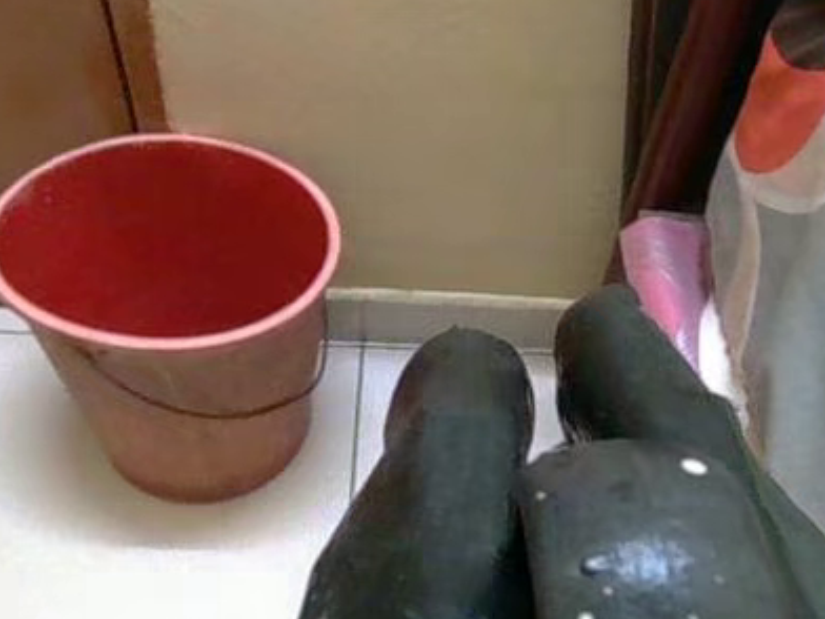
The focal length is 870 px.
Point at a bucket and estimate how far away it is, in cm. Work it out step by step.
Location: (165, 262)
Edges: (92, 145), (299, 447)
Apparent span = sqrt((299 - 92)**2 + (447 - 145)**2) = 366 px
Actual span ~ 34.6 cm
Distance = focal length * actual span / apparent span = 870 * 34.6 / 366 = 82.2 cm
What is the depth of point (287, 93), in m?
0.807
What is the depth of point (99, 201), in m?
0.817
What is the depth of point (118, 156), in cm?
80.4
